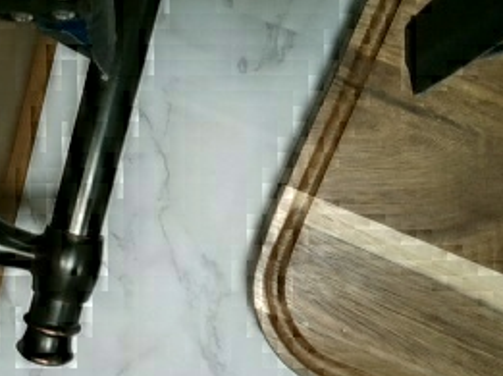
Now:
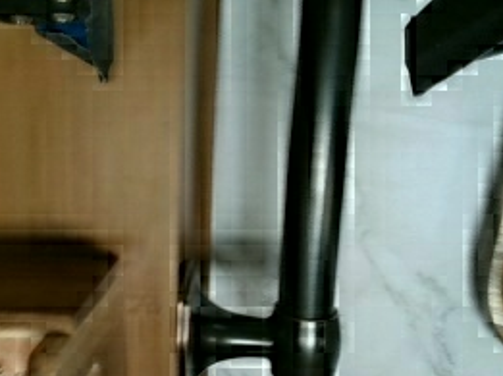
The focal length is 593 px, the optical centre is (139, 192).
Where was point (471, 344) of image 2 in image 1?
[237, 331]
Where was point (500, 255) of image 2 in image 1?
[268, 244]
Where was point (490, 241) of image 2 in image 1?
[263, 233]
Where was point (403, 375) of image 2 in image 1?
[174, 352]
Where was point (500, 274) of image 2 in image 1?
[266, 262]
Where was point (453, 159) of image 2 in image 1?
[249, 155]
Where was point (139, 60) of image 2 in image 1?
out of view
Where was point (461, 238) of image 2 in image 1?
[244, 229]
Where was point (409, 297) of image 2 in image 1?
[191, 277]
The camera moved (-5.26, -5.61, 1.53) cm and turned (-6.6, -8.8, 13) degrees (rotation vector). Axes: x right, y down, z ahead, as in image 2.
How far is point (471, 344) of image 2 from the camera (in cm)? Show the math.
Match in image 1: (237, 331)
Lens distortion: small
Without the rotation = (237, 331) rotated by (6.6, 8.8, -13) degrees = (353, 229)
Parallax in x = 353 - 471 = -118 px
Pixels from centre = 353 - 139 = 214 px
Depth = (focal length * move right - pixels from centre * move ahead) / parallax = (593 * (-5.26) - 214 * 1.53) / (-118) = (-3119.18 - 327.42) / (-118) = -3446.6 / (-118) = 29.2 cm
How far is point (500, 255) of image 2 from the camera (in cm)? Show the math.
Match in image 1: (268, 244)
Lens distortion: small
Without the rotation = (268, 244) rotated by (6.6, 8.8, -13) degrees = (368, 134)
Parallax in x = 368 - 500 = -132 px
Pixels from centre = 368 - 139 = 229 px
Depth = (focal length * move right - pixels from centre * move ahead) / parallax = (593 * (-5.26) - 229 * 1.53) / (-132) = (-3119.18 - 350.37) / (-132) = -3469.55 / (-132) = 26.3 cm
